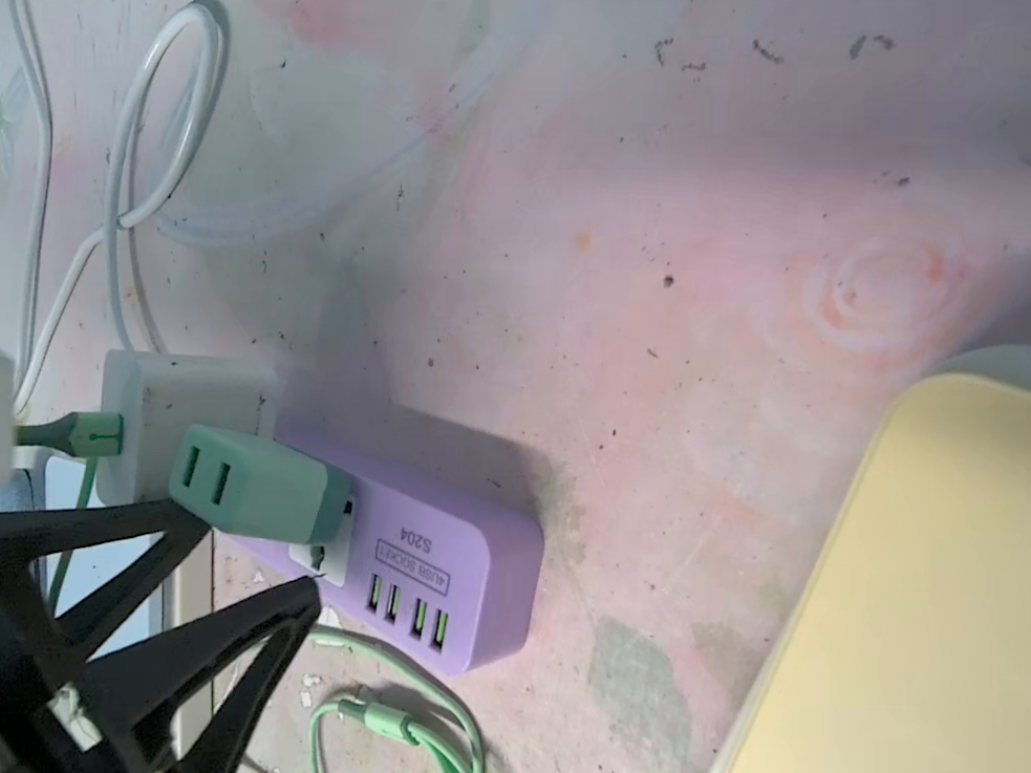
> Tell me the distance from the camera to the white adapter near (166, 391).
24.4 centimetres.
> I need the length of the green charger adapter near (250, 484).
6.1 centimetres.
